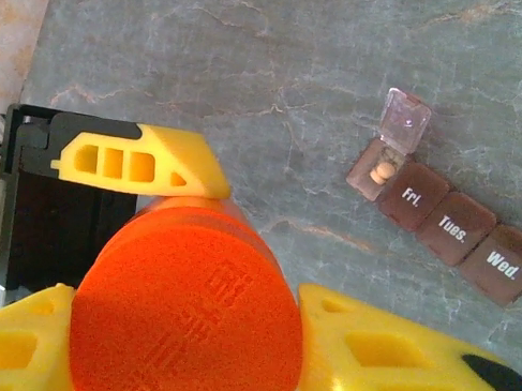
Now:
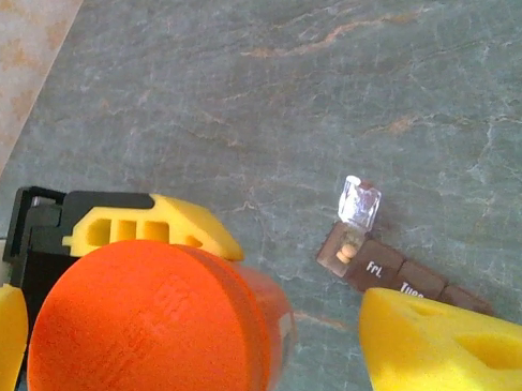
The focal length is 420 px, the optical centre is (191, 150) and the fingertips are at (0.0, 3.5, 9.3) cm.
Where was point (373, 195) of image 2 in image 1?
[420, 113]
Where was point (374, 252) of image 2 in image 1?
[415, 176]
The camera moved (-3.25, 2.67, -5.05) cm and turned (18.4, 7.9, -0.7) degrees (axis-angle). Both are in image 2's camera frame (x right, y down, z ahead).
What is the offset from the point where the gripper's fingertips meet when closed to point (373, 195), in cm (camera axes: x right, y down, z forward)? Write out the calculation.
Same point in image 1: (420, 113)
Lens distortion: small
Without the rotation = (420, 113) rotated by (-18.4, -7.9, 0.7) degrees = (353, 250)
Parallax in y = 250 - 195 = 55 px
Pixels from centre = 250 - 150 = 100 px
Depth = (focal length * move down - pixels from centre * move ahead) / parallax = (420 * 2.67 - 100 * (-5.05)) / 55 = (1121.4 - (-505)) / 55 = 1626.4 / 55 = 29.6 cm
Right of the camera = (x - centre x) * depth / focal length = (373 - 191) * 29.6 / 420 = 12.8 cm
Down from the camera = (y - centre y) * depth / focal length = (195 - 150) * 29.6 / 420 = 3.2 cm
From the fingertips = (right, down, depth) - fingertips = (12.8, 3.2, 29.6) - (0.0, 3.5, 9.3) = (12.8, -0.3, 20.3) cm
Between the fingers? no
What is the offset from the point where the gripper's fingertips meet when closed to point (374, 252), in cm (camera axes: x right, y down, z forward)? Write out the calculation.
Same point in image 1: (415, 176)
Lens distortion: small
Without the rotation = (415, 176) rotated by (-18.4, -7.9, 0.7) degrees = (357, 316)
Parallax in y = 316 - 252 = 64 px
Pixels from centre = 316 - 150 = 166 px
Depth = (focal length * move down - pixels from centre * move ahead) / parallax = (420 * 2.67 - 166 * (-5.05)) / 64 = (1121.4 - (-838.3)) / 64 = 1959.7 / 64 = 30.6 cm
Right of the camera = (x - centre x) * depth / focal length = (374 - 191) * 30.6 / 420 = 13.3 cm
Down from the camera = (y - centre y) * depth / focal length = (252 - 150) * 30.6 / 420 = 7.4 cm
From the fingertips = (right, down, depth) - fingertips = (13.3, 7.4, 30.6) - (0.0, 3.5, 9.3) = (13.3, 3.9, 21.3) cm
Between the fingers? no
